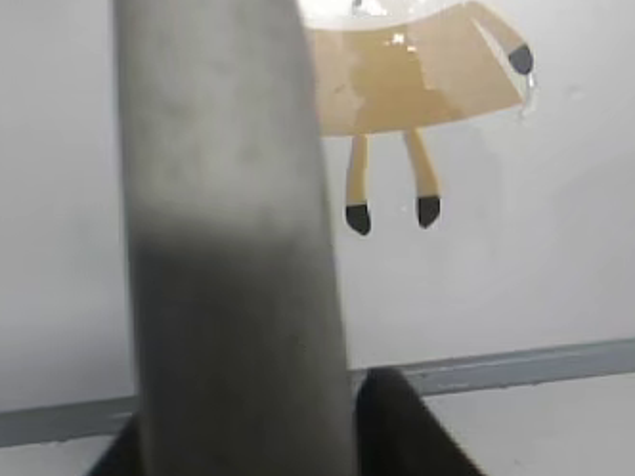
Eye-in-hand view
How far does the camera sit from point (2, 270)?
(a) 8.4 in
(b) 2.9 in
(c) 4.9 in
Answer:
a
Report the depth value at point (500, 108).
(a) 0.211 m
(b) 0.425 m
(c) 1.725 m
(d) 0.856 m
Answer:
a
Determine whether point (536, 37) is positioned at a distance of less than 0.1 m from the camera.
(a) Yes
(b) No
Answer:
b
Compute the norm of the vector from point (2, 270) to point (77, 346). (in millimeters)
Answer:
24 mm.
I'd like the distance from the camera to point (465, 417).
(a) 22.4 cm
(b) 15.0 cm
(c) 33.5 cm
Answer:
a
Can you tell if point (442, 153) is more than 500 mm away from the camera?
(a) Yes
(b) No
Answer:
b
